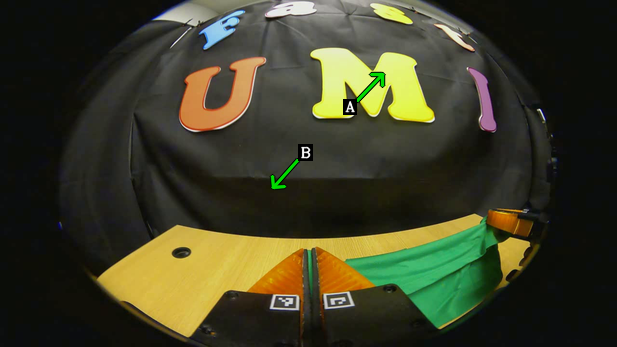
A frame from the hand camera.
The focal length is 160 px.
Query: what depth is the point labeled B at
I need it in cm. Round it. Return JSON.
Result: {"answer_cm": 38}
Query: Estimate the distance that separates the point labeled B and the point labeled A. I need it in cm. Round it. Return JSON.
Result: {"answer_cm": 47}
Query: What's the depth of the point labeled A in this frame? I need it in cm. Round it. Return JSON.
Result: {"answer_cm": 31}
